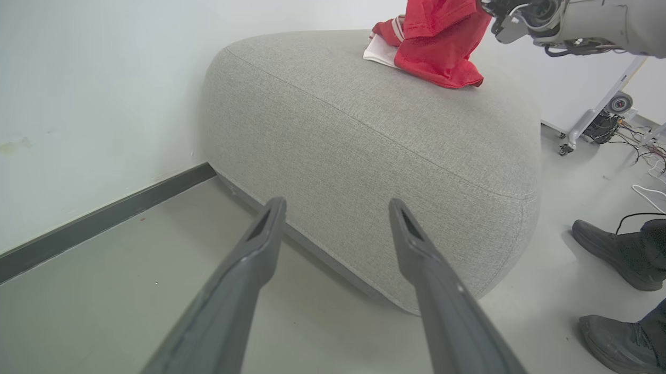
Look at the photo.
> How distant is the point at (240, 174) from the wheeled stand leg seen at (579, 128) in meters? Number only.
1.791
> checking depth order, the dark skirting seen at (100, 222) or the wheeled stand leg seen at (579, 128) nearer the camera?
dark skirting
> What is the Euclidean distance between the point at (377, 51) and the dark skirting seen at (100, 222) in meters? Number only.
0.585
